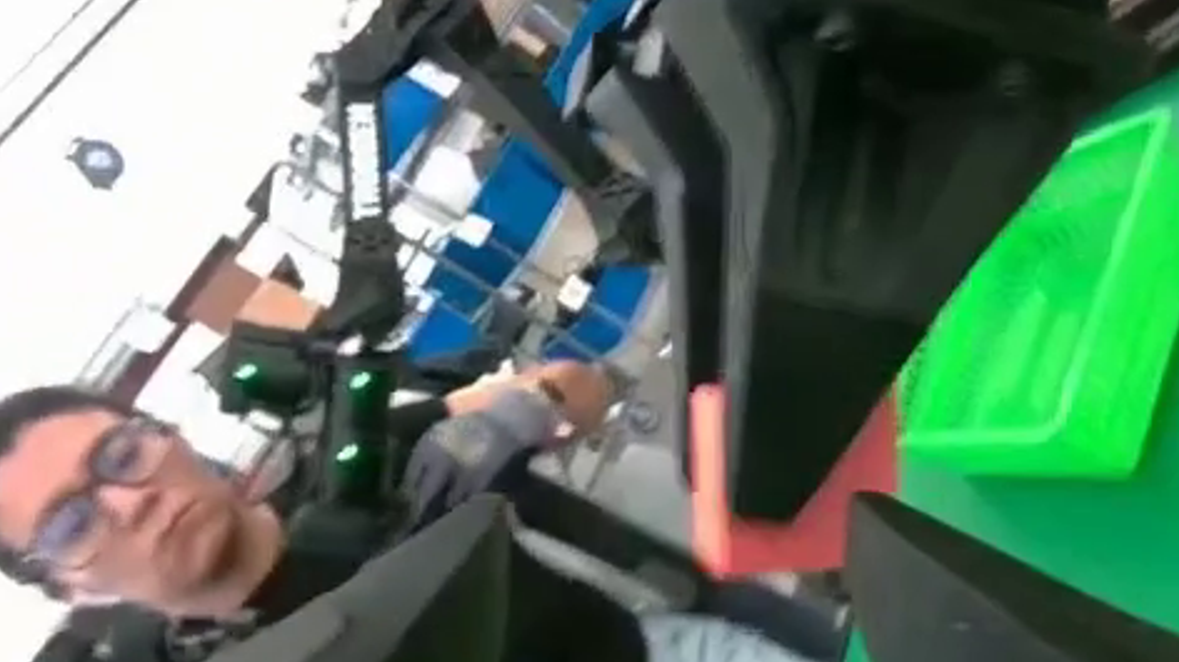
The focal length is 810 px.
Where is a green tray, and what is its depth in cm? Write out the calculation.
Location: (1032, 378)
Opposite edges: (1005, 474), (1111, 122)
Size in pixels = √((1111 − 1005)² + (474 − 122)²) = 368 px
Actual size ≈ 15.7 cm
Depth = focal length × actual size / size in pixels = 810 × 15.7 / 368 = 34.6 cm
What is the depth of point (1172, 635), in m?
0.066
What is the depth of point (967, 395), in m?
0.388
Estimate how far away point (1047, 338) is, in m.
0.384
